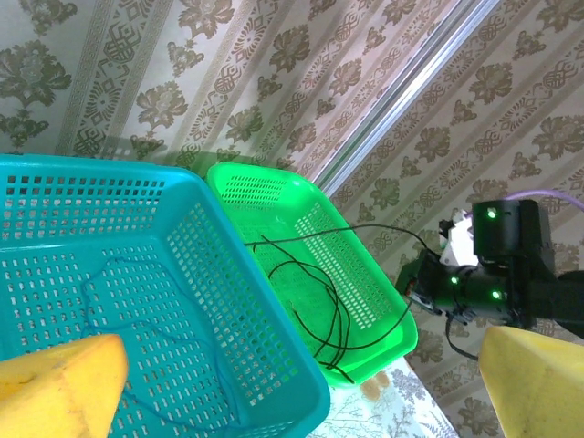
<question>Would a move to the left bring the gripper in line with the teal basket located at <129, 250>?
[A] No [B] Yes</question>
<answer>[B]</answer>
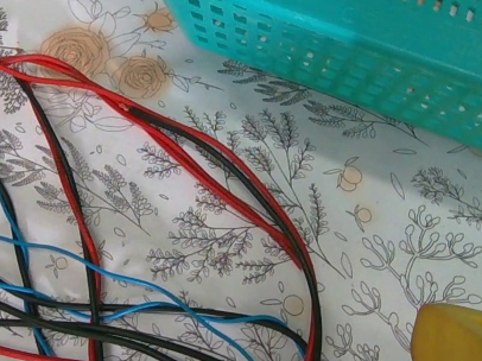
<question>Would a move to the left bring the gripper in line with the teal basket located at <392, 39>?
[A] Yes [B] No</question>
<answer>[B]</answer>
